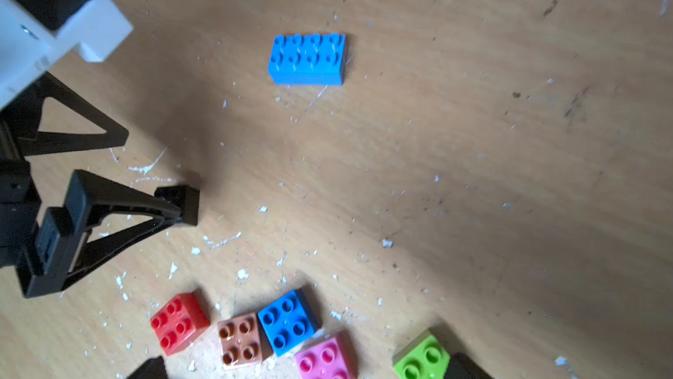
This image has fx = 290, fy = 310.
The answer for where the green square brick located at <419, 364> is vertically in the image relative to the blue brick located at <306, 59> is down.
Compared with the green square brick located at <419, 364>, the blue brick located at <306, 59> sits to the left in the photo.
